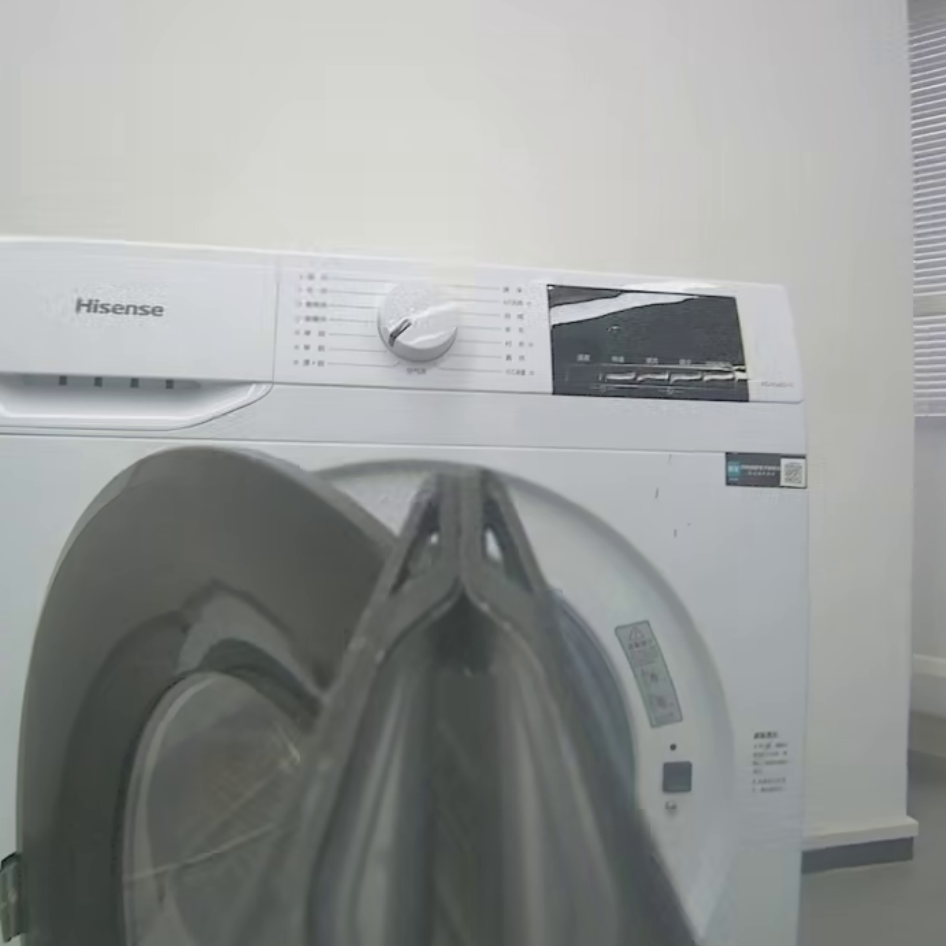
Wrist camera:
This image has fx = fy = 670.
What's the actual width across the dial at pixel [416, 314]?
The width across the dial at pixel [416, 314] works out to 5.8 centimeters.
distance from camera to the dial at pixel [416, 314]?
The camera's distance to the dial at pixel [416, 314] comes out to 47.0 centimeters.
